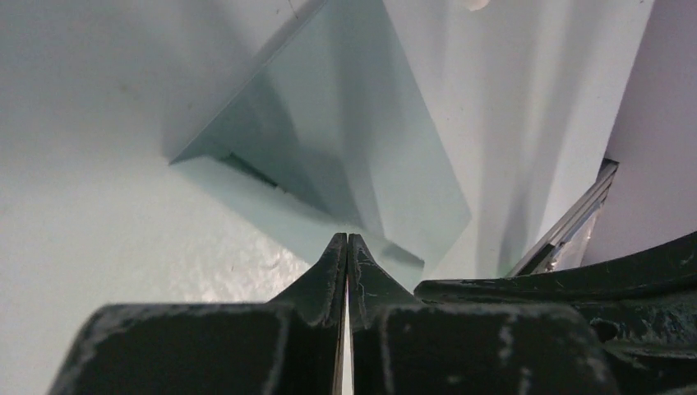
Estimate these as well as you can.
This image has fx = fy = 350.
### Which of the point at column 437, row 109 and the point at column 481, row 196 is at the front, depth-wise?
the point at column 437, row 109

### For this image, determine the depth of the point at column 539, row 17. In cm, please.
~25.2 cm

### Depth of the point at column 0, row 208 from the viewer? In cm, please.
~10.3 cm

